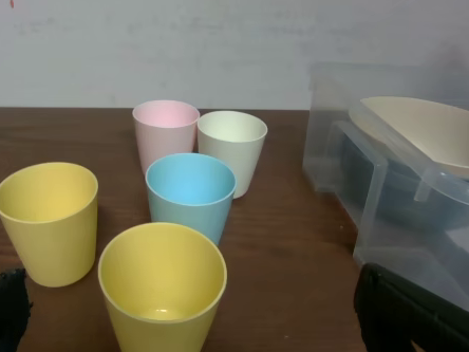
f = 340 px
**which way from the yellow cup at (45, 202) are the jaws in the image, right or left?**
Right.

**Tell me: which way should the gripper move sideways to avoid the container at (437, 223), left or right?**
Left.

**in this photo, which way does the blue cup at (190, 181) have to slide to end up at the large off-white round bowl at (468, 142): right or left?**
Right.

